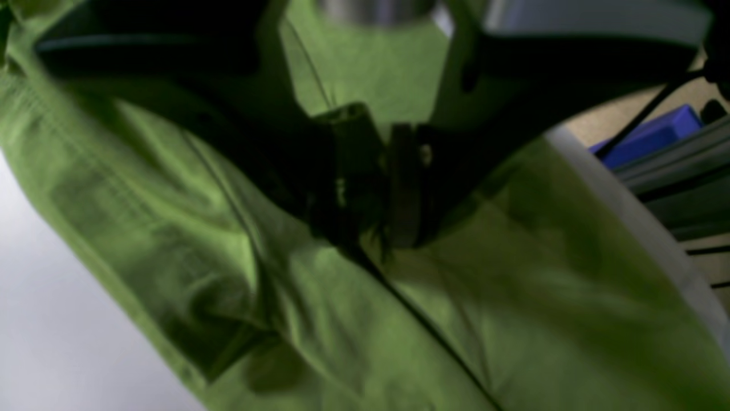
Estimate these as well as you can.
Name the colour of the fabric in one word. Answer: Green
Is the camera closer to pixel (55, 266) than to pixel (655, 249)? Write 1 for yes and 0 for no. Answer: 1
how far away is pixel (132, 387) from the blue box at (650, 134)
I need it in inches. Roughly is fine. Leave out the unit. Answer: 15
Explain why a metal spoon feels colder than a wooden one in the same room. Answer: Metal conducts heat away from your hand faster than wood does.
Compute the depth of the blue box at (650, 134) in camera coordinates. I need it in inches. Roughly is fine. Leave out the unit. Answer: 10
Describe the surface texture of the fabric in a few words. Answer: Wrinkled, with folds and creases
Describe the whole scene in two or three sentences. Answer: A blurry close-up shows wrinkled green fabric lying on a pale surface, with the dark jaws of a gripper reaching over it. A bright blue object, a dark cable and some grey items are visible near the right edge.
